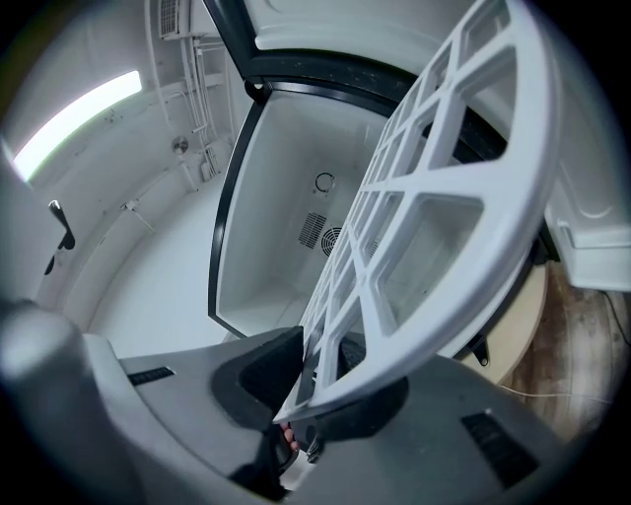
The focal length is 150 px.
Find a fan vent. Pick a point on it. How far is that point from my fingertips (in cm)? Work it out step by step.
Where the fingertips would meet: pixel (304, 323), depth ≈ 10.7 cm
Fan vent: pixel (329, 237), depth ≈ 36.3 cm
Ahead = object depth - fingertip depth = 36.3 - 10.7 = 25.6 cm
Right of the fingertips ≈ 4.6 cm
Down from the fingertips ≈ -9.2 cm
Straight-line distance = sqrt(ahead^2 + right^2 + down^2) = sqrt(25.6^2 + 4.6^2 + (-9.2)^2) = 27.6 cm
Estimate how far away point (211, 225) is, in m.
1.416
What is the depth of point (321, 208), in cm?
35.6
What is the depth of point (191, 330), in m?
0.935
